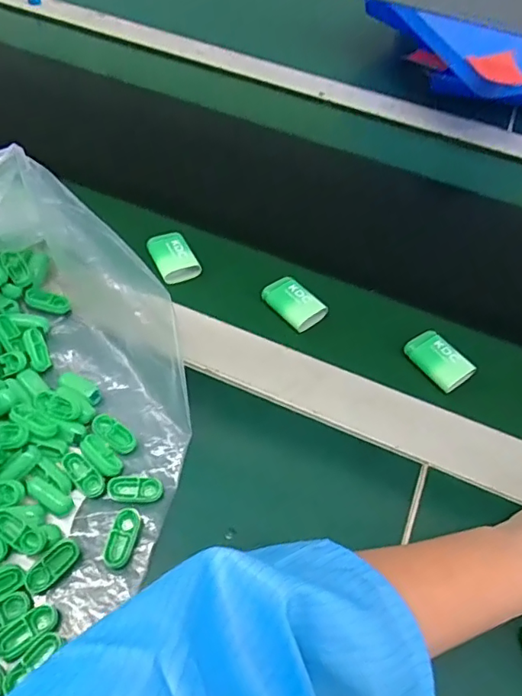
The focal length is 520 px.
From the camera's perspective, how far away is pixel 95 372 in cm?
39.5

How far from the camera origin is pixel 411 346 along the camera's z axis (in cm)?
42.9

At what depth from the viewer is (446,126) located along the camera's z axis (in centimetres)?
67.2

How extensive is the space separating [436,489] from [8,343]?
32.6cm

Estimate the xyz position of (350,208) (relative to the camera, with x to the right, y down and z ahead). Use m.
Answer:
(0.120, -0.186, 0.698)

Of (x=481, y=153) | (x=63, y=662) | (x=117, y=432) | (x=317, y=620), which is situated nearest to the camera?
(x=63, y=662)

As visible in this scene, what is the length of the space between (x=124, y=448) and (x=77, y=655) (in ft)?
0.55

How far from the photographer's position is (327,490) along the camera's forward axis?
404mm

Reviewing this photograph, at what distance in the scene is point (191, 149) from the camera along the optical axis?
30.31 inches

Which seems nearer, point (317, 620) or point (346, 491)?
point (317, 620)

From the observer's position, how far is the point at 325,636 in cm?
22.4

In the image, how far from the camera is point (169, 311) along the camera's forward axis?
35.6cm

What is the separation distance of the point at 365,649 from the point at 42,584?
0.19m

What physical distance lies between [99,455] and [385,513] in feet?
0.70

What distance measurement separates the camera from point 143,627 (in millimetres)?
202

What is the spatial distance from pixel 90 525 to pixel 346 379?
0.21m

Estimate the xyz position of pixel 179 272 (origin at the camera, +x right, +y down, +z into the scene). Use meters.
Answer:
(-0.072, -0.067, 0.463)

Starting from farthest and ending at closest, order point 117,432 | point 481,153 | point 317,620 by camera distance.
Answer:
point 481,153 → point 117,432 → point 317,620

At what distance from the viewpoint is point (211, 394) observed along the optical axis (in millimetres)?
401

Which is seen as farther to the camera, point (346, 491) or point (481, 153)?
point (481, 153)

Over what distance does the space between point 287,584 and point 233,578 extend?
0.082 feet

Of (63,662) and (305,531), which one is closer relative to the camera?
(63,662)

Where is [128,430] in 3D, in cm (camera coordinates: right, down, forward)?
(-9.1, 5.7, 36.1)
